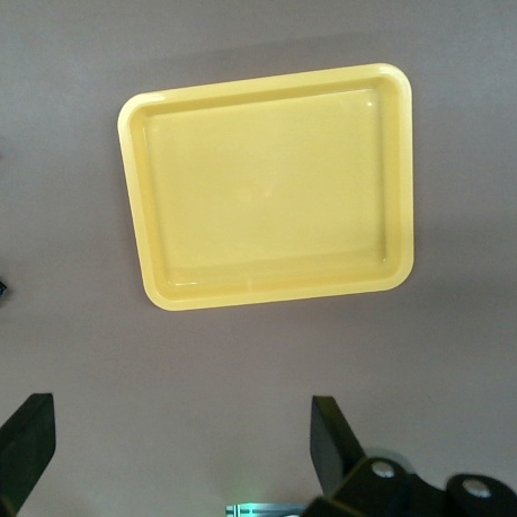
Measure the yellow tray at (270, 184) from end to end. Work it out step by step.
Actual size ≈ 33.3 cm
Edge pixels: (131, 204), (411, 173)
Size in pixels = √((411 − 131)² + (204 − 173)²) = 282 px
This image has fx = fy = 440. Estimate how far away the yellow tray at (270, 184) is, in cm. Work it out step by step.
Distance = focal length × actual size / size in pixels = 440 × 33.3 / 282 = 52.0 cm
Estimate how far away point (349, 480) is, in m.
0.103
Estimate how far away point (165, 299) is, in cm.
55.6
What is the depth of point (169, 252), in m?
0.567
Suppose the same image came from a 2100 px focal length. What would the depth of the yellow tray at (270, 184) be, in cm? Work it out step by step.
Distance = focal length × actual size / size in pixels = 2100 × 33.3 / 282 = 248.0 cm
